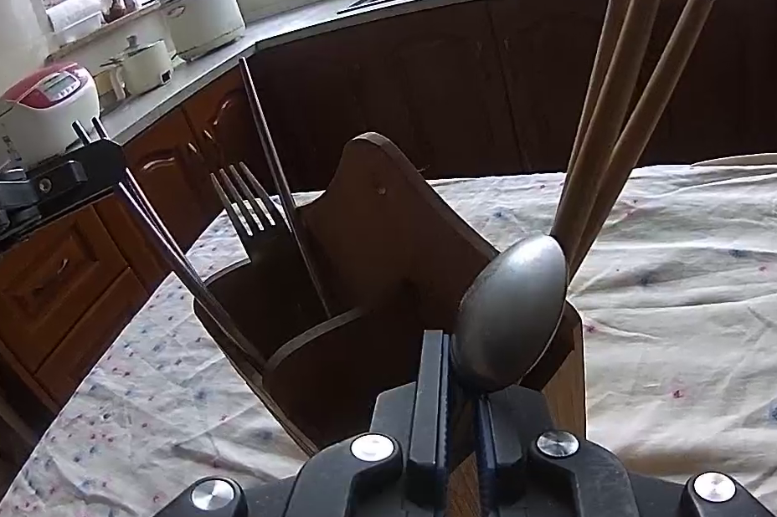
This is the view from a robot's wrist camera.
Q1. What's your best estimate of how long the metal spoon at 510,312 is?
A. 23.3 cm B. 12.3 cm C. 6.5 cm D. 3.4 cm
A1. D.

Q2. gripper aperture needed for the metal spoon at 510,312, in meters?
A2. 0.019 m

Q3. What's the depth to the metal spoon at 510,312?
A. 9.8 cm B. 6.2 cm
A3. A.

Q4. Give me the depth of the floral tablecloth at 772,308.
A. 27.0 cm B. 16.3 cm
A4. A.

